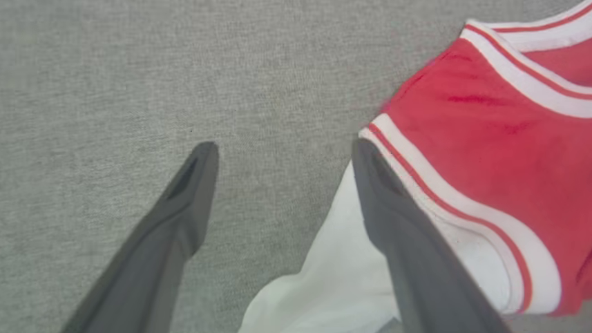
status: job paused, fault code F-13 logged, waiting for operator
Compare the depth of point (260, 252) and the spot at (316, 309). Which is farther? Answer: point (260, 252)
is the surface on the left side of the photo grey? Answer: yes, it's grey
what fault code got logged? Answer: the logged fault code is F-13.
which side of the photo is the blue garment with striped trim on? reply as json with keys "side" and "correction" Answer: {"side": "right", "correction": "the garment with striped trim is red, not blue"}
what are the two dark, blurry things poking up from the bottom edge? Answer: they're the fingers of the gripper.
